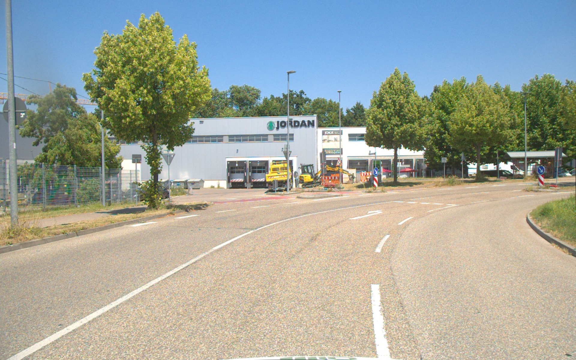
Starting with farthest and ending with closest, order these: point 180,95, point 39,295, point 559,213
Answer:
point 180,95
point 559,213
point 39,295

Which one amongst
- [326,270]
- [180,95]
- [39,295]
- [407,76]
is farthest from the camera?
[407,76]

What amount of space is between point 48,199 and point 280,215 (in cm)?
1080

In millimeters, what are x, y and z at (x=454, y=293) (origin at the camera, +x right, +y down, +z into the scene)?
(2146, 1474, 6413)

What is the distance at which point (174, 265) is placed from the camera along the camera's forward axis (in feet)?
27.0

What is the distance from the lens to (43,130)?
38664 millimetres

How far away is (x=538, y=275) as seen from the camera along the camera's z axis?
7.46 metres

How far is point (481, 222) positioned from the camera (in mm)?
15883

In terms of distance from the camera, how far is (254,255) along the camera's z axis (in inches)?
369

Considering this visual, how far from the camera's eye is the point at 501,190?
114 feet

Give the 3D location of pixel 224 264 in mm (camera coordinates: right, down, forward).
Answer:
(-1163, 1427, 8295)

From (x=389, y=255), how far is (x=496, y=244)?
10.0ft

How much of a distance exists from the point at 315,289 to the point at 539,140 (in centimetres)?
5355

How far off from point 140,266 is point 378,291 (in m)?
4.12

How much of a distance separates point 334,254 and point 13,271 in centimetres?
549

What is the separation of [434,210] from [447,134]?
36119 millimetres

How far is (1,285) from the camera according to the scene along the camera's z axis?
6.74 m

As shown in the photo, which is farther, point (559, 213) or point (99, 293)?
point (559, 213)

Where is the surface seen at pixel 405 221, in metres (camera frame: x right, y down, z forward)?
(3.71, 1.41, 15.97)

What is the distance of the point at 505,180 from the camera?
44.8 metres

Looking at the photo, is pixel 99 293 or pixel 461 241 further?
pixel 461 241

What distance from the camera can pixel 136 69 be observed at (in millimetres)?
18560

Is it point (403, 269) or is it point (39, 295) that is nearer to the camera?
point (39, 295)
